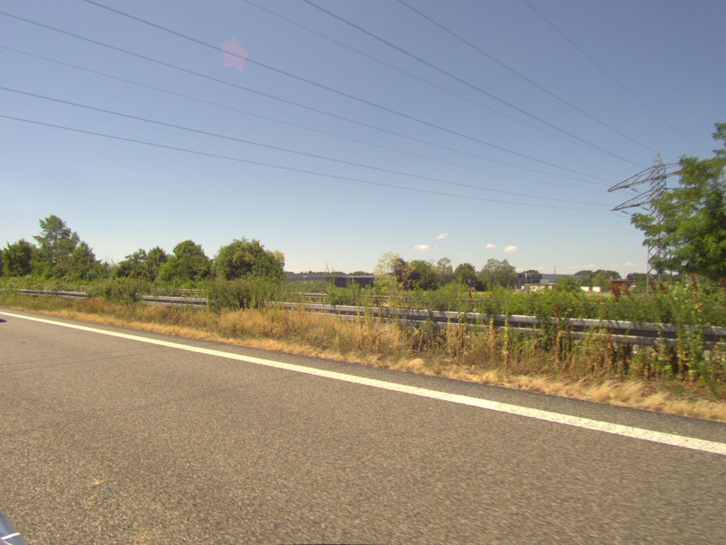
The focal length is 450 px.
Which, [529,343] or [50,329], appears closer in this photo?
[529,343]

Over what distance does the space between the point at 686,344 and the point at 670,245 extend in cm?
2319

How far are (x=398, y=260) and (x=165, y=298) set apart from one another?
8.92 meters

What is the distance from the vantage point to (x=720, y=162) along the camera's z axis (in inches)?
953

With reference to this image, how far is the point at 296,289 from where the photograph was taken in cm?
999

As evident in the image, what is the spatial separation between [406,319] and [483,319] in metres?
1.55

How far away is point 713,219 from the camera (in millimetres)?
23608

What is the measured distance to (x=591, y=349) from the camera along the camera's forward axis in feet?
20.5

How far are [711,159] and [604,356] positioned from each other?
22.2m

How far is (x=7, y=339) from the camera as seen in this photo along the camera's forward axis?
1034 centimetres

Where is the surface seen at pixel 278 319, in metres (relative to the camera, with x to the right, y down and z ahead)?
(-1.97, 1.06, 10.36)

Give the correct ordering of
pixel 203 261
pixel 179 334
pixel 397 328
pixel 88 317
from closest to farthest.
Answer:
pixel 397 328, pixel 179 334, pixel 88 317, pixel 203 261

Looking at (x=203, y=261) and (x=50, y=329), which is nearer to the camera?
(x=50, y=329)

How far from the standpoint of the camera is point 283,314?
1041cm

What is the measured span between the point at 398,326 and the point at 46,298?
19538 millimetres

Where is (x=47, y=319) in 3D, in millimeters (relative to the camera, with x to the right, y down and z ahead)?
(-11164, 1621, 15289)

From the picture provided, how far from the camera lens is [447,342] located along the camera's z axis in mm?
7958

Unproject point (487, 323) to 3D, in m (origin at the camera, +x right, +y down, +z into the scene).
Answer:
(2.08, 0.83, 7.82)

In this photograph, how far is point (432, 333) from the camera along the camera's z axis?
8.41 metres

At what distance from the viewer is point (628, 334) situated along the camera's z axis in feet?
22.0

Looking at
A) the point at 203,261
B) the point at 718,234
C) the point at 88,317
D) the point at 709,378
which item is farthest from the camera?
the point at 203,261

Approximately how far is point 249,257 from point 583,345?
140ft

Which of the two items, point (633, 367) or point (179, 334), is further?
point (179, 334)
